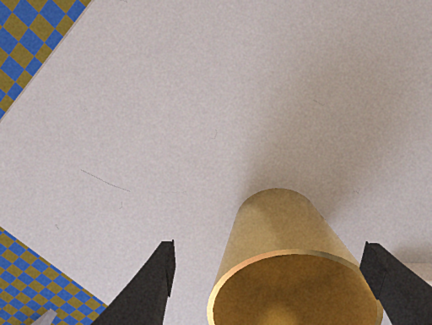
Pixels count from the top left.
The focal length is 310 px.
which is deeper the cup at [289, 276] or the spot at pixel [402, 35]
cup at [289, 276]
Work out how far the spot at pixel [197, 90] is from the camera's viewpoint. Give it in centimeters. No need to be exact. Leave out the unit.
20
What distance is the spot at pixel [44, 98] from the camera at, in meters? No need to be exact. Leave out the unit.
0.21
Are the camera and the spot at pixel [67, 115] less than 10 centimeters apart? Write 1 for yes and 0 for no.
0
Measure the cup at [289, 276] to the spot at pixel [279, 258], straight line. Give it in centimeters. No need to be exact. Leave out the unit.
2
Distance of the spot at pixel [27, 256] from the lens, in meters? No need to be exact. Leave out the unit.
1.15
